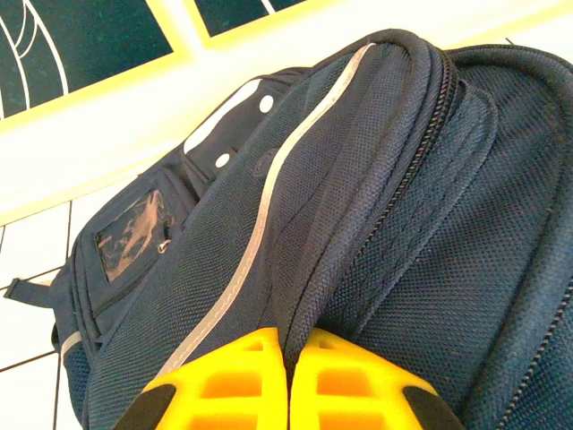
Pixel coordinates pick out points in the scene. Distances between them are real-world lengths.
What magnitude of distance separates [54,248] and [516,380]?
494 millimetres

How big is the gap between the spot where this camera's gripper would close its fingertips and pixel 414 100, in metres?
0.07

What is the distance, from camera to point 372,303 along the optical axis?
0.303 ft

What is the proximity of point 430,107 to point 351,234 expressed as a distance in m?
0.04

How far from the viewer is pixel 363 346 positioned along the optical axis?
0.298 ft

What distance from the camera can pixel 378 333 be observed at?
9.1 centimetres

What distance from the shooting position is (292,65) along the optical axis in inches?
16.98

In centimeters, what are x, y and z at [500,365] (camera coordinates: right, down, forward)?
(4.7, 3.2, 7.7)

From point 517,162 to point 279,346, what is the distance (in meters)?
0.08

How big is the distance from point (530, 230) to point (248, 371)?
2.99 inches

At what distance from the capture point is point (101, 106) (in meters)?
0.41

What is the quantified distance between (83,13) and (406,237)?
15.17 inches

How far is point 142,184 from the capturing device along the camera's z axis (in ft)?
1.20

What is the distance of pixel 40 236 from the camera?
17.77 inches

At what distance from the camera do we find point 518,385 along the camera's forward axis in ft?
0.25

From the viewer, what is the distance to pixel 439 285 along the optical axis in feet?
0.30

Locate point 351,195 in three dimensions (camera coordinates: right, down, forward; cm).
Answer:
(1.7, -0.5, 9.1)

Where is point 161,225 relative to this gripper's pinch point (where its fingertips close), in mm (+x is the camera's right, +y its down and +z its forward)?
(-115, -27, 232)

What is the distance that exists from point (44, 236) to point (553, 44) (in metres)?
0.67

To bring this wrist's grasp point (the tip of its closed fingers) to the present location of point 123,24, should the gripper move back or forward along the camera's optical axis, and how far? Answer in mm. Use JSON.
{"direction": "forward", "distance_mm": 257}

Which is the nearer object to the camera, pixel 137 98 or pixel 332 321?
pixel 332 321

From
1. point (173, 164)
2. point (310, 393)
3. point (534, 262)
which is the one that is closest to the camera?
point (310, 393)

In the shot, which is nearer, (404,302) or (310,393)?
(310,393)

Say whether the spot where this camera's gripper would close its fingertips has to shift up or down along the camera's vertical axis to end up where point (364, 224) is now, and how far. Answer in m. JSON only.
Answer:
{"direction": "up", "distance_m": 0.032}

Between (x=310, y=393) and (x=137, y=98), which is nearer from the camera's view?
(x=310, y=393)

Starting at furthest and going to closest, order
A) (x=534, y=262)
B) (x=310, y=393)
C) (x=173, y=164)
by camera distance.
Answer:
(x=173, y=164), (x=534, y=262), (x=310, y=393)

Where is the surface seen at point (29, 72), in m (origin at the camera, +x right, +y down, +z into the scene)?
(-0.266, -0.151, 0.365)
